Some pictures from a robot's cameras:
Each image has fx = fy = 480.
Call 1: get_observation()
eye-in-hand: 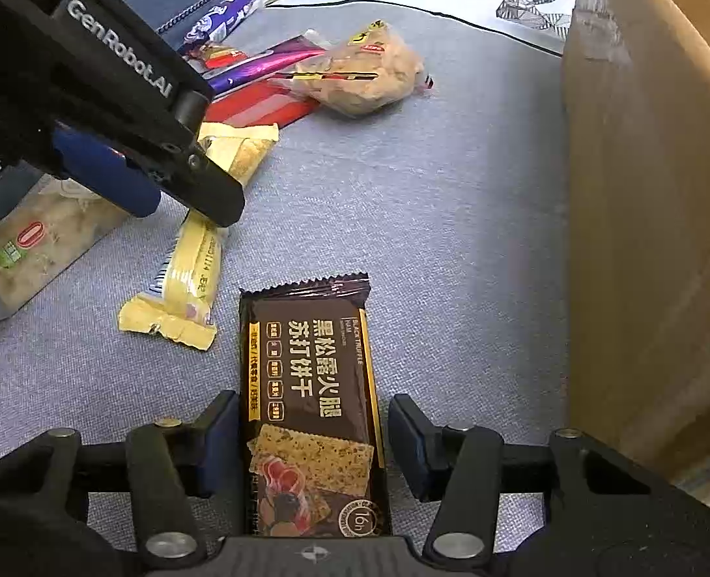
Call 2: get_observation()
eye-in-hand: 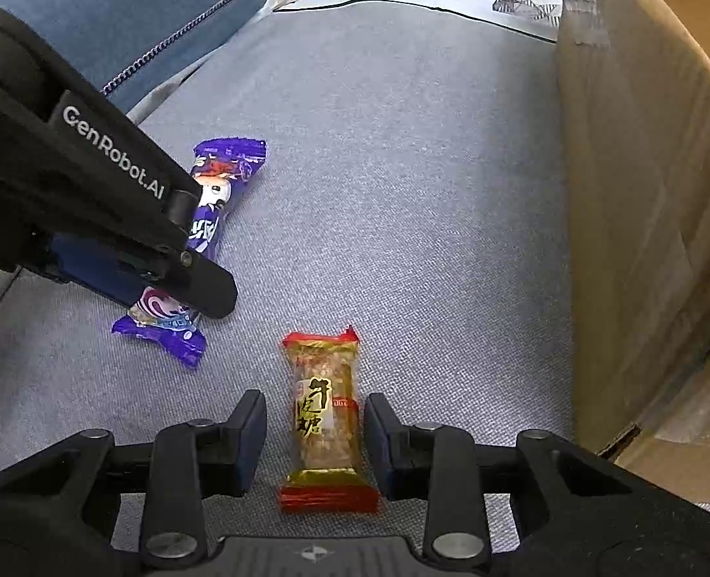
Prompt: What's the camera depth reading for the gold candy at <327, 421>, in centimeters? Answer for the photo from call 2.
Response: 13.8 centimeters

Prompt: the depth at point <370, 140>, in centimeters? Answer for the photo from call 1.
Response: 26.5 centimeters

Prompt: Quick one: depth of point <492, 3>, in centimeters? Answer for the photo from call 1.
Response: 41.1 centimeters

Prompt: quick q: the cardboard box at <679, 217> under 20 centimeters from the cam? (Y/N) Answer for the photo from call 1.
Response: Y

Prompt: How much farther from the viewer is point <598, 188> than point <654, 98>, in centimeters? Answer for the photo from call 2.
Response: 6.4 centimeters

